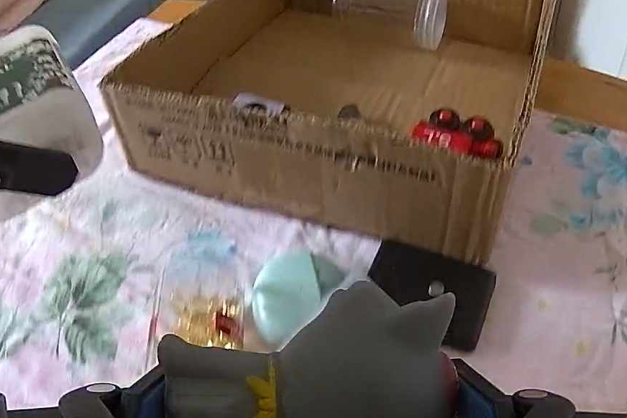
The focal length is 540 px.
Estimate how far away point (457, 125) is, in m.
0.307
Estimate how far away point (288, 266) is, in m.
0.280
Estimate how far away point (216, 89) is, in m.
0.402
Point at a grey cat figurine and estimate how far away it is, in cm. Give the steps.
Location: (356, 401)
Endpoints: (166, 412), (456, 390)
Size in pixels = √((456 - 166)² + (412 - 390)²) = 291 px
True size ≈ 6.2 cm
Distance from the camera = focal length × true size / size in pixels = 540 × 6.2 / 291 = 11.5 cm
